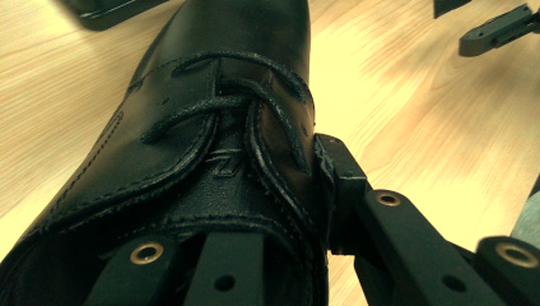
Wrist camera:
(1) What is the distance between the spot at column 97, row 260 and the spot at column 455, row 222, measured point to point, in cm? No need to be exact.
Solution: About 25 cm
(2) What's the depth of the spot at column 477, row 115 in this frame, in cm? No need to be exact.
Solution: About 26 cm
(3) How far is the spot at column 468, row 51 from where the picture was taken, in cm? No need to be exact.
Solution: About 20 cm
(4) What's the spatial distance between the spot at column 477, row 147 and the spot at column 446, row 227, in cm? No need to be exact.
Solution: About 9 cm
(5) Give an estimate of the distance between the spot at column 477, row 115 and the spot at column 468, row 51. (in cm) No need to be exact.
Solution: About 10 cm
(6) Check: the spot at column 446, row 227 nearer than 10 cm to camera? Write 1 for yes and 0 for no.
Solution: 0
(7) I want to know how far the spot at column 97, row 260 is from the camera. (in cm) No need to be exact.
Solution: About 7 cm
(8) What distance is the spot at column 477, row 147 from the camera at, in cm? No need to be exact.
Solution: About 25 cm
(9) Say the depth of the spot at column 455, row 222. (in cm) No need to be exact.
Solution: About 22 cm
